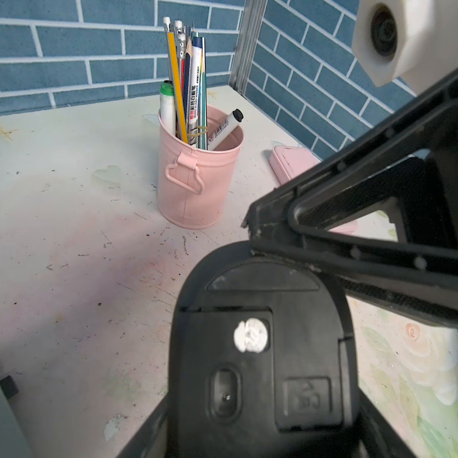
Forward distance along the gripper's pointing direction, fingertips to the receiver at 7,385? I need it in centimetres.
Along the tool axis, the receiver at 7,385 sits beyond the tool tip by 6.8 cm.

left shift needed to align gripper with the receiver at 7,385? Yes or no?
yes

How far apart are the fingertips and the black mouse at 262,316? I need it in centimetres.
Measured from the fingertips, the black mouse at 262,316 is 4.3 cm away.

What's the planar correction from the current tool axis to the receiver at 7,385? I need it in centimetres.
The sideways and vertical offset from the gripper's axis to the receiver at 7,385 is 19.7 cm to the left and 9.0 cm down.

